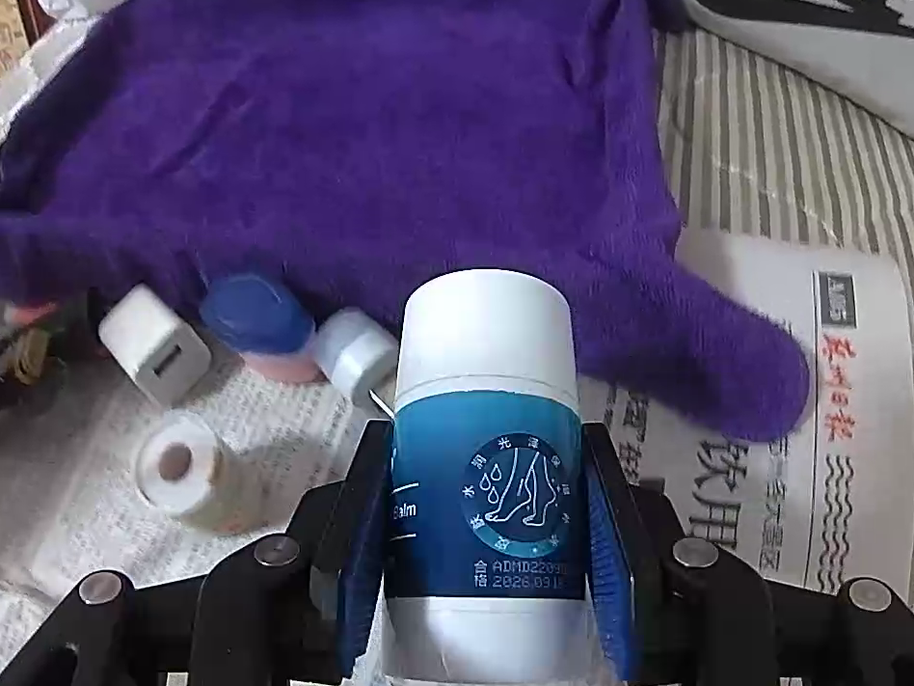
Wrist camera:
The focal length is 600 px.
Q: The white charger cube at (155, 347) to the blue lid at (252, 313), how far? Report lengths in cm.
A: Somewhere around 4.0 cm.
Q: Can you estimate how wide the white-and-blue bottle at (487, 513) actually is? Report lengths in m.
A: 0.031 m or so.
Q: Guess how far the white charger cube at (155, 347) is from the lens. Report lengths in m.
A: It's about 0.170 m away.
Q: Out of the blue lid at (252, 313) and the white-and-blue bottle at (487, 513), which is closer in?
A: The white-and-blue bottle is closer.
